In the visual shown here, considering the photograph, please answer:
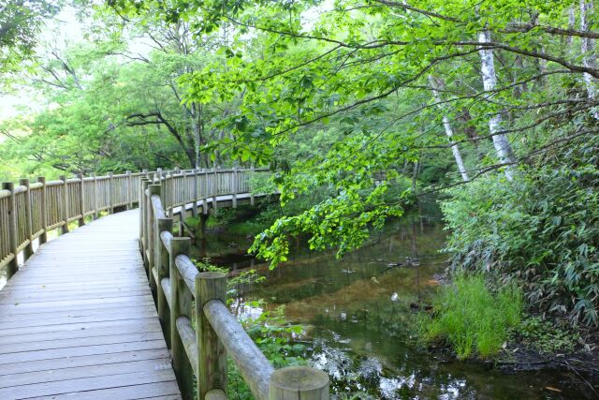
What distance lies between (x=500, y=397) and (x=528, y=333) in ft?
5.09

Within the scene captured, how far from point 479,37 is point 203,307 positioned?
8382mm

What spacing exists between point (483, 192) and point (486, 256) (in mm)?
1449

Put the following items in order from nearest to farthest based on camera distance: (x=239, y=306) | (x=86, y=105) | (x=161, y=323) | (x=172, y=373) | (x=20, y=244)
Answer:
(x=172, y=373), (x=161, y=323), (x=20, y=244), (x=239, y=306), (x=86, y=105)

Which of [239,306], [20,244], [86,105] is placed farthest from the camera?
[86,105]

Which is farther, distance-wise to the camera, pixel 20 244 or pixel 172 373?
pixel 20 244

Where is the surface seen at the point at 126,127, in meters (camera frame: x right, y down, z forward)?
(-7.23, -3.02, 19.58)

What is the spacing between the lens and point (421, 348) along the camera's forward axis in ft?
24.2

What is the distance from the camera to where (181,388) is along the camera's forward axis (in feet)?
10.9

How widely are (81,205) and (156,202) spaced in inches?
264

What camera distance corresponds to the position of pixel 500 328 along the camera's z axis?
7.05 m

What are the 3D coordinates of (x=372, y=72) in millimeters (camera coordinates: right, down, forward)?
(702, -1231, 4523)

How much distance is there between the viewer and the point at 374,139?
501cm

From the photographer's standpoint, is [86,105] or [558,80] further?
[86,105]

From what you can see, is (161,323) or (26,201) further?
(26,201)

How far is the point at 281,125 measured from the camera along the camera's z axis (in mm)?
4172

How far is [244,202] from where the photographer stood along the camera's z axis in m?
18.9

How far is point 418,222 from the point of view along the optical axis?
21.2m

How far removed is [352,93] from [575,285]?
4693 millimetres

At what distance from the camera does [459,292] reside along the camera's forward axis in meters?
8.26

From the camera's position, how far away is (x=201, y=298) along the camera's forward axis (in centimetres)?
234

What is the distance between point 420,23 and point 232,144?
85.8 inches

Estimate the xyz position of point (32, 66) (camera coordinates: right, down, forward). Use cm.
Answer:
(-807, -401, 1412)
